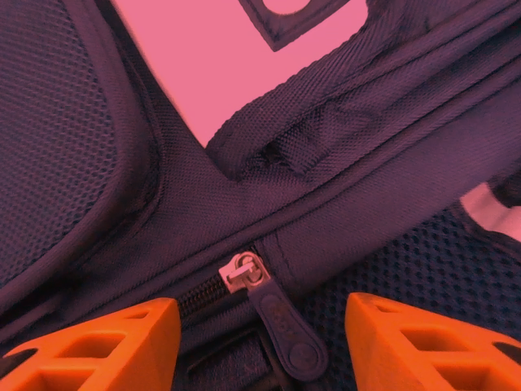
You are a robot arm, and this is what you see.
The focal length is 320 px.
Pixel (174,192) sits 103 millimetres from the camera.
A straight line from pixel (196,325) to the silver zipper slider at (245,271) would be 25 millimetres long.
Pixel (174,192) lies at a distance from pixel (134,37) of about 51 millimetres.
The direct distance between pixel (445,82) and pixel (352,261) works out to 57 millimetres.
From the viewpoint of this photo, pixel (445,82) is 88 millimetres away.
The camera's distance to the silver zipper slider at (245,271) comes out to 92 millimetres.
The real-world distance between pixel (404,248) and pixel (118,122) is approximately 95 millimetres.
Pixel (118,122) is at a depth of 85 millimetres.
